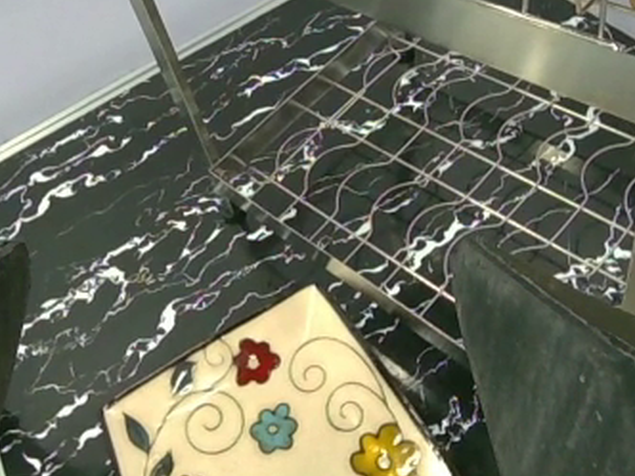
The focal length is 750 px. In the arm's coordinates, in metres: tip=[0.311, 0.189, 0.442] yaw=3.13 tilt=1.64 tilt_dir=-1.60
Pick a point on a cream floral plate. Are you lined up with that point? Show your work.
Cream floral plate: at (282, 475)
Spot straight below the gripper: below the image
Error right in the image ≈ -0.075 m
Error up in the image ≈ 0.121 m
Image right, in the arm's axes = (cos(yaw), sin(yaw)) = (cos(3.13), sin(3.13)) = (-1.000, 0.012)
Image up, in the arm's axes = (-sin(yaw), cos(yaw)) = (-0.012, -1.000)
Move = error right × image right + error up × image up = -0.075 × (-1.000, 0.012) + 0.121 × (-0.012, -1.000) = (0.074, -0.122) m
Goal = tip + move = (0.311, 0.189) + (0.074, -0.122) = (0.385, 0.067) m
Distance to move = √(0.074² + (-0.122)²) = 0.143 m
Lined up (within 0.02 m)? 0.143 ≥ 0.02, so no
